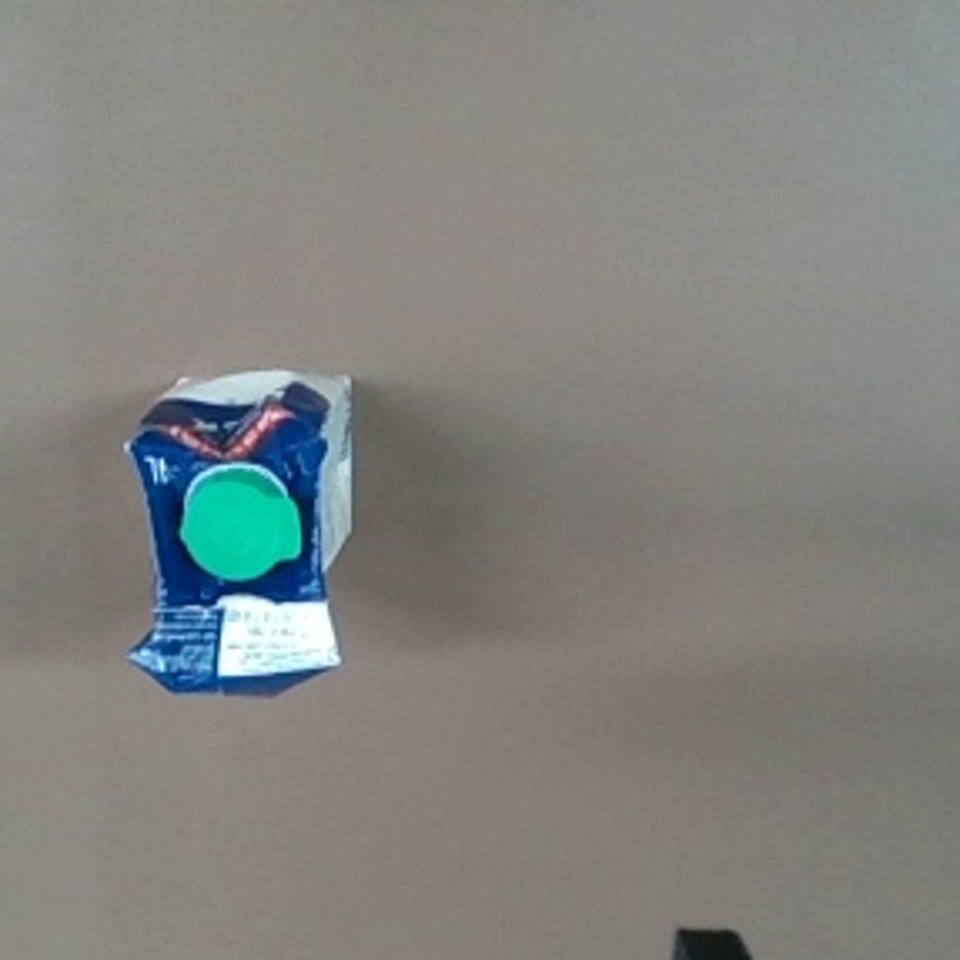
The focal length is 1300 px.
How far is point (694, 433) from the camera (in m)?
0.562
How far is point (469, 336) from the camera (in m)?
0.552
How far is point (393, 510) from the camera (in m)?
0.566
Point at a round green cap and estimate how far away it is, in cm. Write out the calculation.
Pixel: (235, 516)
Opposite edges: (182, 523), (299, 523)
Span in the image = 299 - 182 = 117 px
Actual span ≈ 3.4 cm
Distance from the camera = focal length · actual span / span in the image = 1300 · 3.4 / 117 = 37.8 cm
